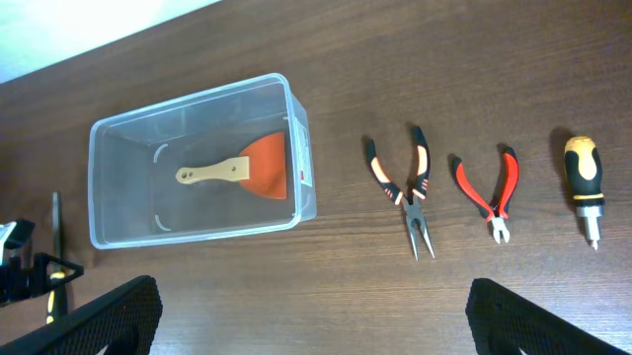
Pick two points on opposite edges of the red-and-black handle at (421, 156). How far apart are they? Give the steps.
Real span ≈ 8.6 cm
Endpoints: (421, 129), (421, 197)
Apparent span = 197 - 129 = 68 px
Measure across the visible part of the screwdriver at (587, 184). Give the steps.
Real span ≈ 10.7 cm
Endpoints: (575, 137), (600, 234)
Apparent span = √((600 - 575)² + (234 - 137)²) = 100 px
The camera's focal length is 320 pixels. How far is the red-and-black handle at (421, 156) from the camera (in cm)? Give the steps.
Depth = focal length · real span / apparent span = 320 · 8.6 / 68 = 40.5 cm
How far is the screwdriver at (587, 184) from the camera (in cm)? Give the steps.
Depth = focal length · real span / apparent span = 320 · 10.7 / 100 = 34.2 cm
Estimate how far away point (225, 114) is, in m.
0.470
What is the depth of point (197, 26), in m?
0.558
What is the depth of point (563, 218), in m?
0.357
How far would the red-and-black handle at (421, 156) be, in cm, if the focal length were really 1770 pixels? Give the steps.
Depth = focal length · real span / apparent span = 1770 · 8.6 / 68 = 223.9 cm
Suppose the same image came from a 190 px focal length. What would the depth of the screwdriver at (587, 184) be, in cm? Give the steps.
Depth = focal length · real span / apparent span = 190 · 10.7 / 100 = 20.3 cm
